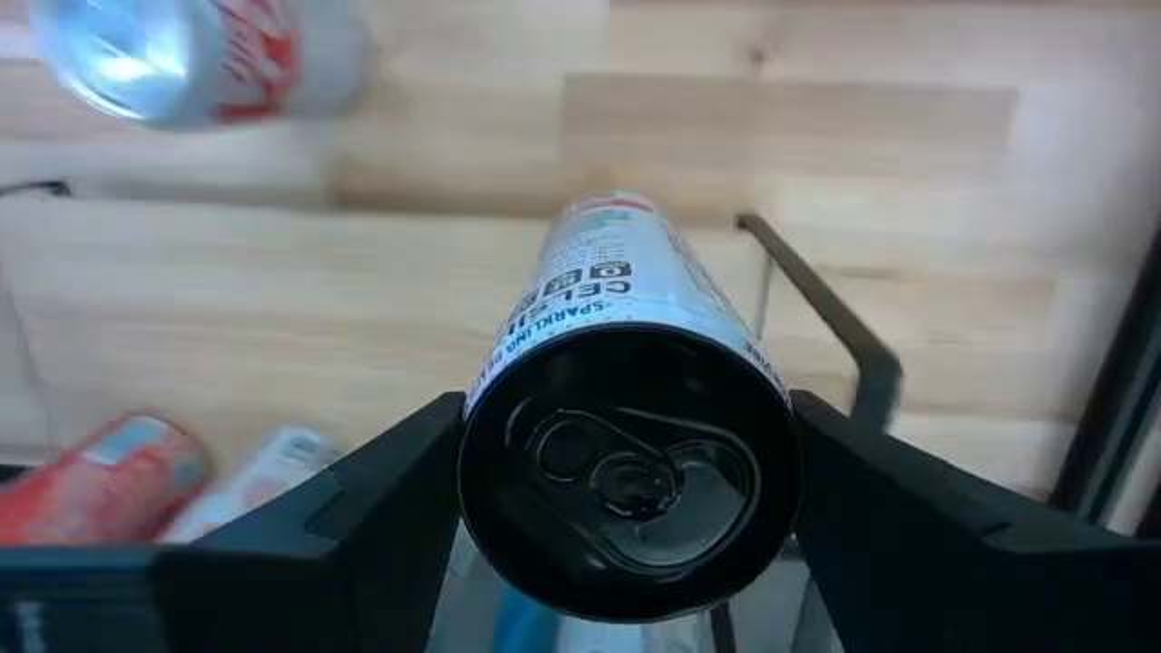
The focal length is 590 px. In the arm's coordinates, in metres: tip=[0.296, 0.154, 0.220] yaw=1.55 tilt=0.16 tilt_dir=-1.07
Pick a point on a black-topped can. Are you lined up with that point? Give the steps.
Black-topped can: at (630, 463)
Where the gripper would land: (629, 427)
Offset right in the picture ≈ 0.001 m
Offset up in the picture ≈ 0.006 m (measured parallel to the ground, though from here the point appears below the landing spot)
Picture right, in the arm's axes = (cos(yaw), sin(yaw)) = (cos(1.55), sin(1.55)) = (0.021, 1.000)
Picture up, in the arm's axes = (-sin(yaw), cos(yaw)) = (-1.000, 0.021)
Move = offset right × picture right + offset up × picture up = 0.001 × (0.021, 1.000) + 0.006 × (-1.000, 0.021) = (-0.006, 0.001) m
New position = tip + move = (0.296, 0.154) + (-0.006, 0.001) = (0.290, 0.155) m
Length of the move = √((-0.006)² + 0.001²) = 0.006 m
Lined up (within 0.02 m)? 0.006 < 0.02, so yes
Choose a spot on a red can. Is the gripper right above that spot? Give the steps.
Red can: at (102, 497)
Where the gripper would land: (629, 427)
Offset right in the picture ≈ -0.255 m
Offset up in the picture ≈ -0.131 m
Picture right, in the arm's axes = (cos(yaw), sin(yaw)) = (cos(1.55), sin(1.55)) = (0.021, 1.000)
Picture up, in the arm's axes = (-sin(yaw), cos(yaw)) = (-1.000, 0.021)
Move = offset right × picture right + offset up × picture up = -0.255 × (0.021, 1.000) + (-0.131) × (-1.000, 0.021) = (0.126, -0.258) m
New position = tip + move = (0.296, 0.154) + (0.126, -0.258) = (0.422, -0.104) m
Length of the move = √(0.126² + (-0.258)²) = 0.287 m
Lined up (within 0.02 m)? 0.287 ≥ 0.02, so no
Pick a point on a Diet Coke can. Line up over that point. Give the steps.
Diet Coke can: at (184, 64)
Where the gripper would land: (629, 427)
Offset right in the picture ≈ -0.152 m
Offset up in the picture ≈ 0.061 m
Picture right, in the arm's axes = (cos(yaw), sin(yaw)) = (cos(1.55), sin(1.55)) = (0.021, 1.000)
Picture up, in the arm's axes = (-sin(yaw), cos(yaw)) = (-1.000, 0.021)
Move = offset right × picture right + offset up × picture up = -0.152 × (0.021, 1.000) + 0.061 × (-1.000, 0.021) = (-0.064, -0.151) m
New position = tip + move = (0.296, 0.154) + (-0.064, -0.151) = (0.232, 0.003) m
Length of the move = √((-0.064)² + (-0.151)²) = 0.164 m
Already lined up (within 0.02 m)? 0.164 ≥ 0.02, so no
